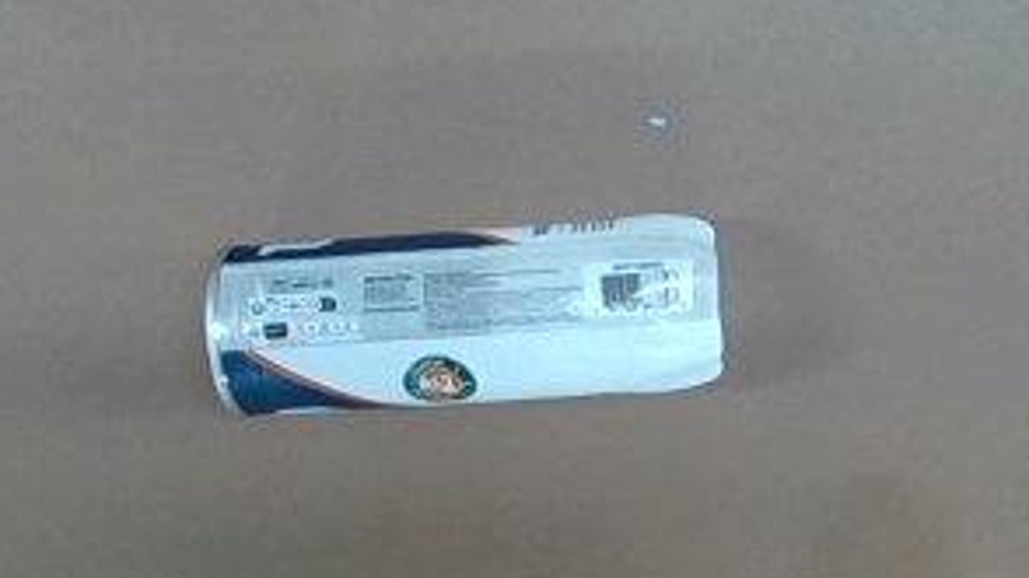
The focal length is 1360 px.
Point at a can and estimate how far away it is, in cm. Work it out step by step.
Pixel: (600, 306)
Edge pixels: (206, 335), (719, 298)
Apparent size = √((719 − 206)² + (335 − 298)²) = 514 px
Physical size ≈ 21.0 cm
Depth = focal length × physical size ÷ apparent size = 1360 × 21.0 ÷ 514 = 55.6 cm
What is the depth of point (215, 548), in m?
0.651
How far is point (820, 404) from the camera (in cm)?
62.3
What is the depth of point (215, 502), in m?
0.647
